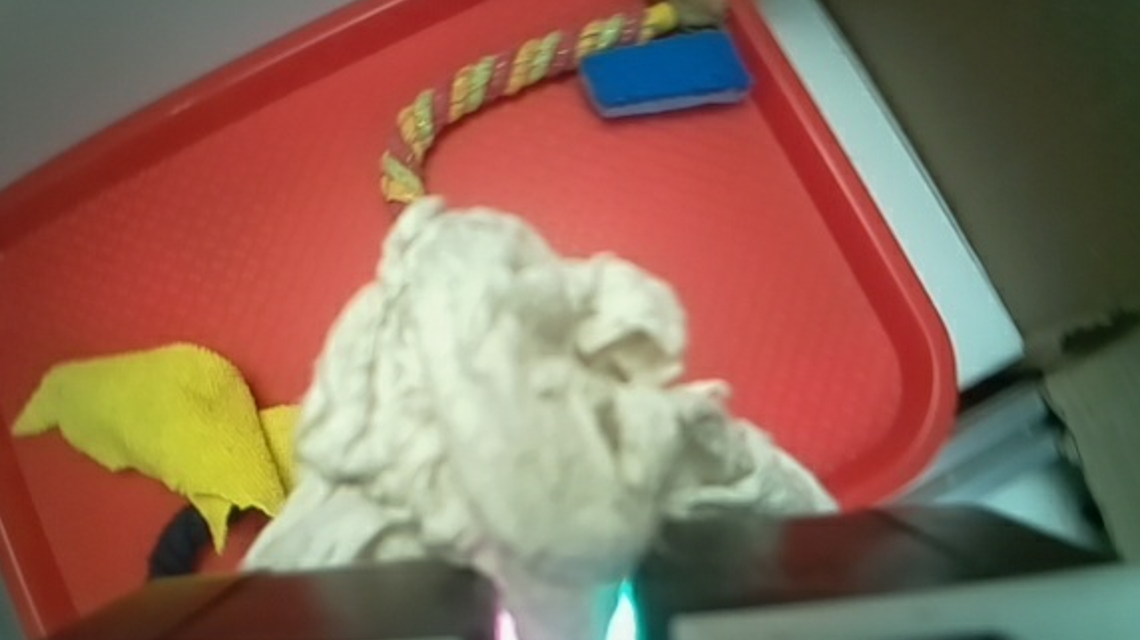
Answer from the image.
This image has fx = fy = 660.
(1) Is the blue sponge positioned on the right or on the left of the red tray seen at [218, 222], as seen in the image?
Solution: Right
(2) Which horizontal direction does the blue sponge take toward the yellow cloth seen at [170, 415] in this image, right or left?
Solution: Left
(3) In this photo, which way must the blue sponge travel vertically to reach the yellow cloth seen at [170, 415]: up or down?
Solution: Down
(4) The yellow cloth seen at [170, 415] doesn't move. Which direction in the frame, up or down, does the red tray seen at [218, 222] have to travel to reach it?
Solution: Down
(5) Would the blue sponge be too wide to fit between fingers spread 0.02 meters apart? True or false?
Solution: True
